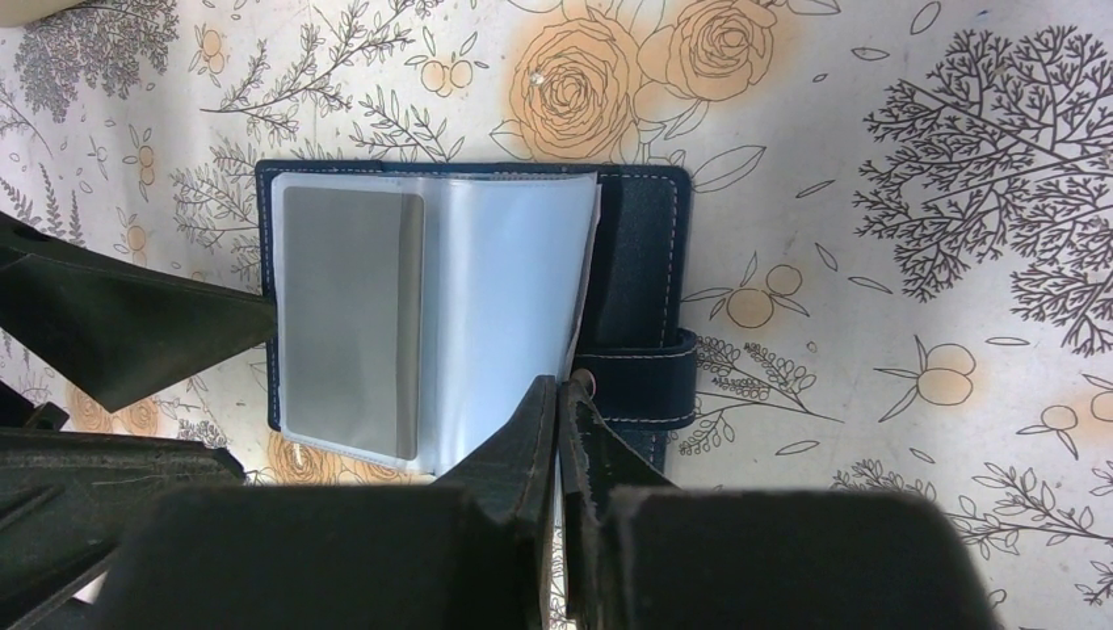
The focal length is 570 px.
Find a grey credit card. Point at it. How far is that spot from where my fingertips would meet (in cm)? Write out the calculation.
Where the fingertips would meet: at (558, 391), depth ~ 14.9 cm
Grey credit card: at (353, 235), depth ~ 18.2 cm
Forward = object depth - fingertip depth = 18.2 - 14.9 = 3.3 cm
Right of the fingertips ~ -6.6 cm
Down from the fingertips ~ -4.6 cm
Straight-line distance = sqrt(forward**2 + right**2 + down**2) = sqrt(3.3**2 + (-6.6)**2 + (-4.6)**2) = 8.7 cm
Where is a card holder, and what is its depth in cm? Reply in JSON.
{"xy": [635, 348], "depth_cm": 15.5}
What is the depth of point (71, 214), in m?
0.267
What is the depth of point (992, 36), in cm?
12.0
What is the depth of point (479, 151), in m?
0.174
